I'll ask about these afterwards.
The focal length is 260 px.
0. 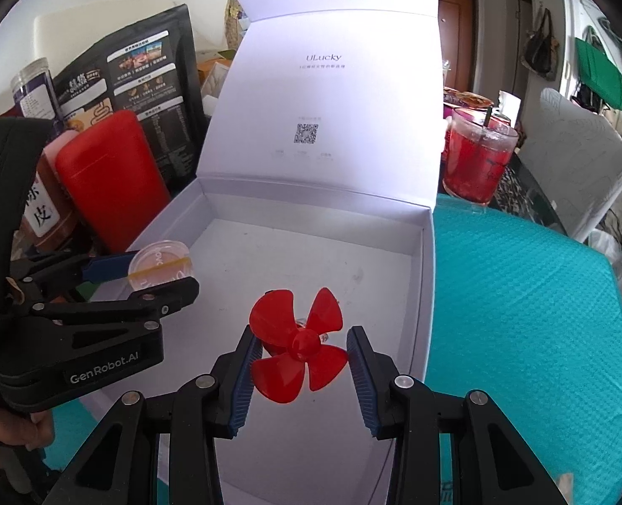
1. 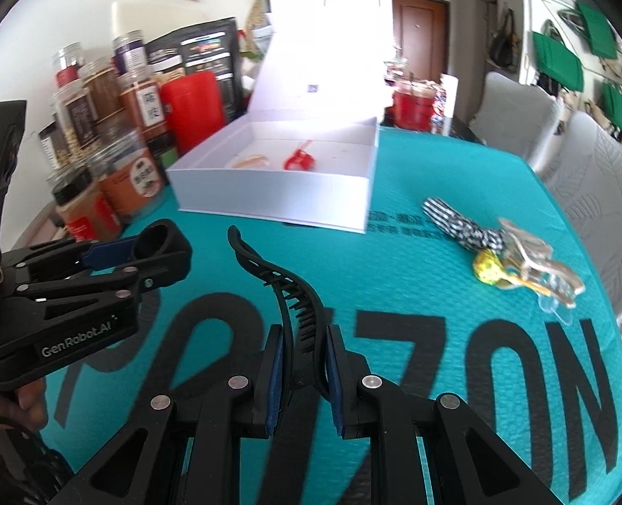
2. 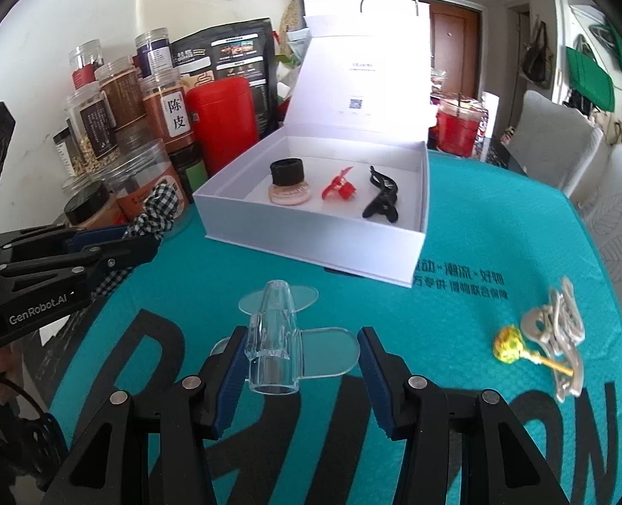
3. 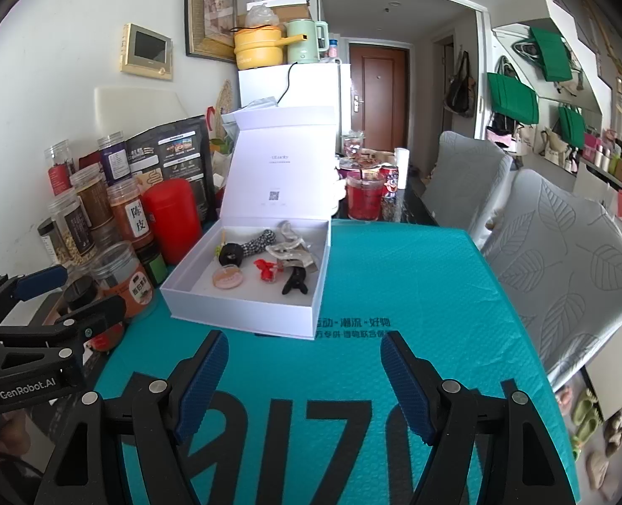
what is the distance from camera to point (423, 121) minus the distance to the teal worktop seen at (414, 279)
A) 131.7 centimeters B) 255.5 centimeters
B
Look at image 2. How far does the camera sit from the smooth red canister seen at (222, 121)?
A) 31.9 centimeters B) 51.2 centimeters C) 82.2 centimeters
A
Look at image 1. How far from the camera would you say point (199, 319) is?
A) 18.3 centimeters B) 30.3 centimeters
A
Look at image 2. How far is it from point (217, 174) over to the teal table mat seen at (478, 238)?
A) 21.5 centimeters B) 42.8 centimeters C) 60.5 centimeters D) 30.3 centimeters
D
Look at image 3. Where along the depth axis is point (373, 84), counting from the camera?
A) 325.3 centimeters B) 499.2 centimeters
A
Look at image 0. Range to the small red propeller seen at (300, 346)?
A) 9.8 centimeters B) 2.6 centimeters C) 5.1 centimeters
A
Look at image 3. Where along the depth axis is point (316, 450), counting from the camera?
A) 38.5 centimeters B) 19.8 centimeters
B
